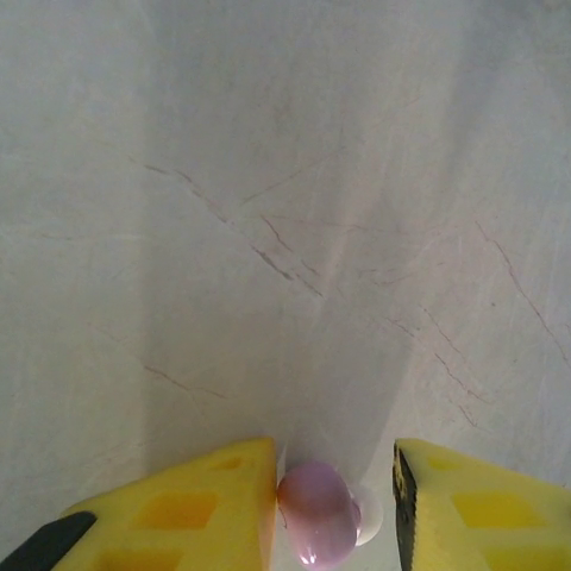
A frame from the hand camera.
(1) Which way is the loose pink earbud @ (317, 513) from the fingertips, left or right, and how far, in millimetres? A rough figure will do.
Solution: left: 3 mm
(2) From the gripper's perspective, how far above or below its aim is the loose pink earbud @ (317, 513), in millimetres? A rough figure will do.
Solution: down: 7 mm
